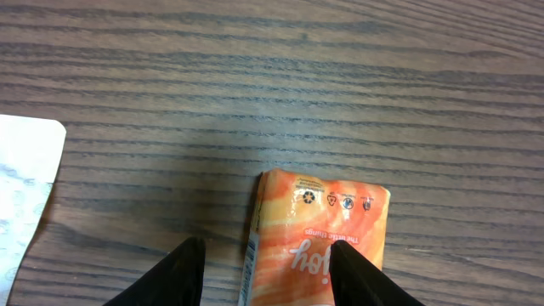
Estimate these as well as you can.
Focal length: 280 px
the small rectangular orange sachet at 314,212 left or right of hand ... Right.
